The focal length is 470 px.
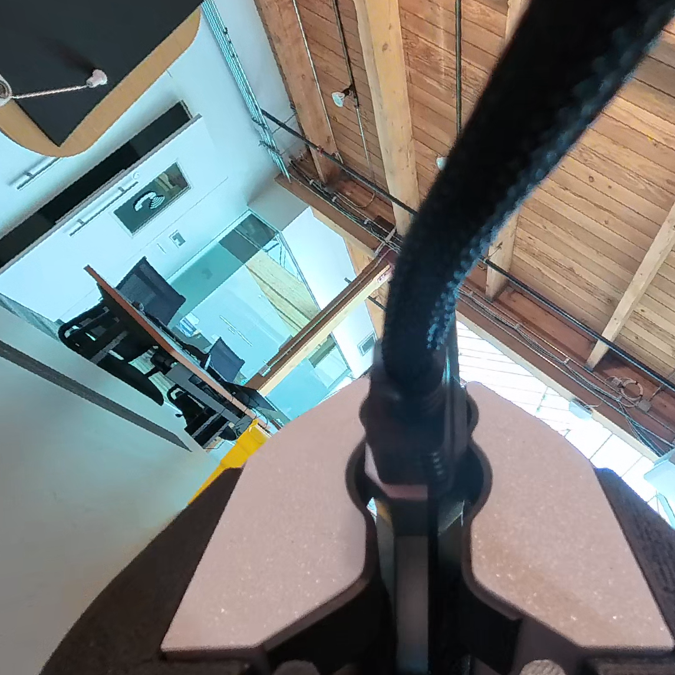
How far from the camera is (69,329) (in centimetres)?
301.4

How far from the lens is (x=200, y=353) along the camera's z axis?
9.849 feet

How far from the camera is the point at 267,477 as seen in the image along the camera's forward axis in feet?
0.301

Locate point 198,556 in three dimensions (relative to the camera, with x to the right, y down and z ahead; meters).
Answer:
(-0.022, 0.036, 0.076)

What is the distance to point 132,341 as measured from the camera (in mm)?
2903

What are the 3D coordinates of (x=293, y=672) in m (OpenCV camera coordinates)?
(-0.006, 0.042, 0.054)

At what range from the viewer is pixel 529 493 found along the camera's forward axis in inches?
3.08

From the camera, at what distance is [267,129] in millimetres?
5621

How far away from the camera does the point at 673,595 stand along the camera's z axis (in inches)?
2.18

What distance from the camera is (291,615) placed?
0.063m

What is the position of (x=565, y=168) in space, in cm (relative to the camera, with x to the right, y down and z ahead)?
(163.8, -116.1, 340.3)

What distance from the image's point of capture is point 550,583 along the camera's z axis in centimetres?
6.1
